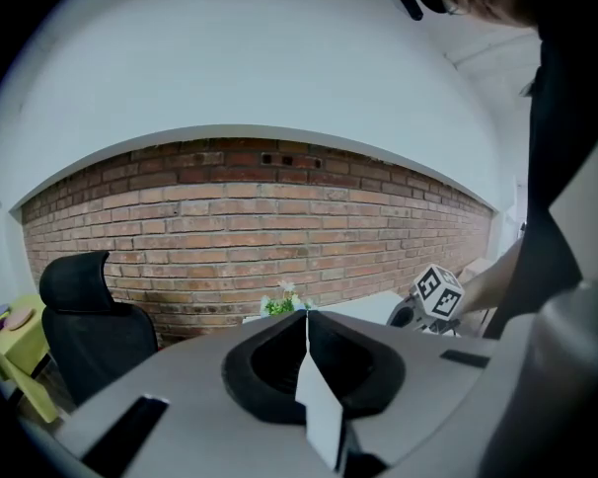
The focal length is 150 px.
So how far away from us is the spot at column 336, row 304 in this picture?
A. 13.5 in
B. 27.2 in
B. 27.2 in
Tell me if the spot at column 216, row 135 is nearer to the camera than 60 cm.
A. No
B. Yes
B. Yes
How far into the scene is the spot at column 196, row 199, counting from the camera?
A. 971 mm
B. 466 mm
B. 466 mm
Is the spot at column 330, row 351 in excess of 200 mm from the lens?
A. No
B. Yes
A. No
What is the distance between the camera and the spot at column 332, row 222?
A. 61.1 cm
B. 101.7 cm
A. 61.1 cm
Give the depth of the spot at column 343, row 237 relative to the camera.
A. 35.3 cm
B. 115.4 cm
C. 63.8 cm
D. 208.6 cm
C. 63.8 cm
